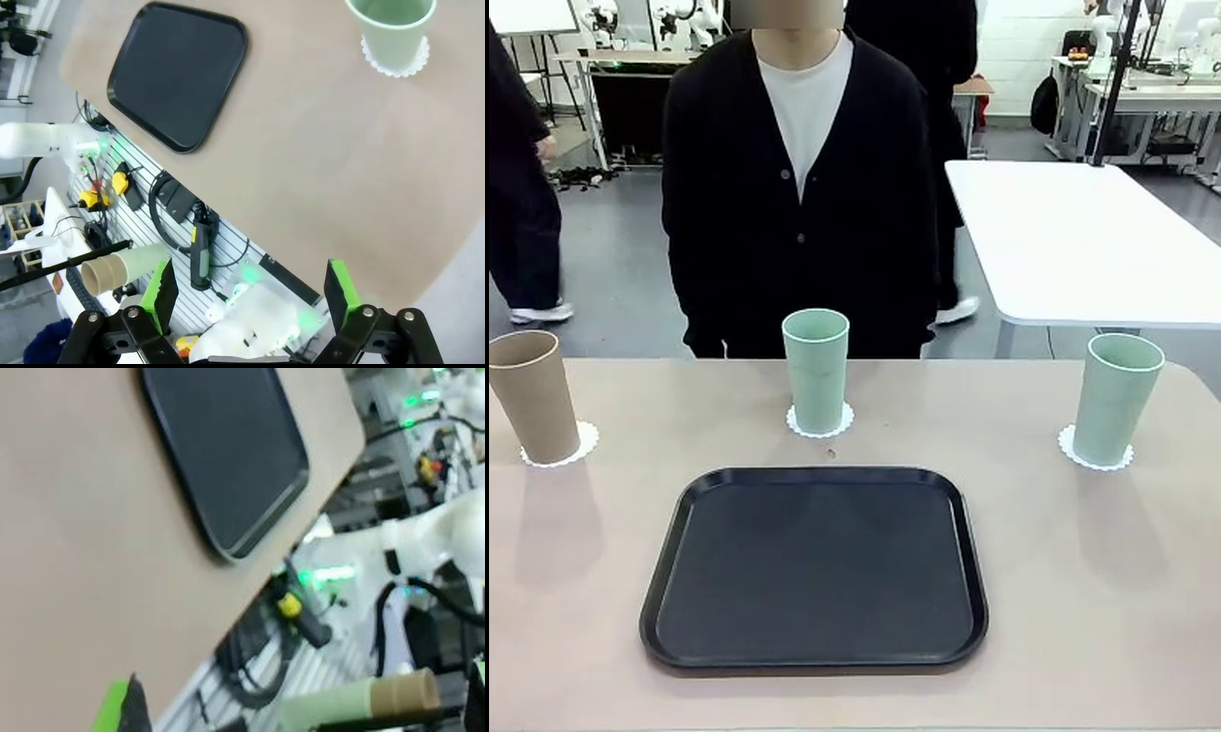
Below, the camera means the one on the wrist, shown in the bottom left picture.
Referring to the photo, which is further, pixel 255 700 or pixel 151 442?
pixel 255 700

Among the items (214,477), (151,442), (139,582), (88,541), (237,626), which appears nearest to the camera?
(88,541)

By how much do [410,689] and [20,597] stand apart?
2.086 ft

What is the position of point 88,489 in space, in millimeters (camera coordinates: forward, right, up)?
(472, -124, 47)

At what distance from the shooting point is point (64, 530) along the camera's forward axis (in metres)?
0.44

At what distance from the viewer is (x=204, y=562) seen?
0.60 m

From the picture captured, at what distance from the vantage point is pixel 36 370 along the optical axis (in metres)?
0.44

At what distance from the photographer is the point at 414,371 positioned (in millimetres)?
2244

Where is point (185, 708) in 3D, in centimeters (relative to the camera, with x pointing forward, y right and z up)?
(75.3, -7.4, -20.5)

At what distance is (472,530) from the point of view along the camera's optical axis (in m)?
1.00

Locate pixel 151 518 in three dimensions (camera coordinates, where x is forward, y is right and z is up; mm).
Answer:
(537, -83, 27)

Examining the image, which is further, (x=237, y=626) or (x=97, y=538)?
(x=237, y=626)

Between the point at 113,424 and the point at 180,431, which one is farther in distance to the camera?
the point at 180,431

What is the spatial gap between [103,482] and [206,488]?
160 millimetres

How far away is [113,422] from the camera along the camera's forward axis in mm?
514

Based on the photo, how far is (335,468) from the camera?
3.318ft

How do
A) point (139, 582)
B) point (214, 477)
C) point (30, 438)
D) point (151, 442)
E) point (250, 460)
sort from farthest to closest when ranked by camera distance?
point (250, 460)
point (214, 477)
point (151, 442)
point (139, 582)
point (30, 438)

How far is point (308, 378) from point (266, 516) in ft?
1.20

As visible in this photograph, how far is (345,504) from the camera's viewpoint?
280.6 centimetres

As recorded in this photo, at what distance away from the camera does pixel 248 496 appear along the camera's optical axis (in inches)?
27.93

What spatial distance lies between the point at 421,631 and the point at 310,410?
87.74 inches

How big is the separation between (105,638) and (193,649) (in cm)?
11.6

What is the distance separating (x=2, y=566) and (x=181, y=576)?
208mm
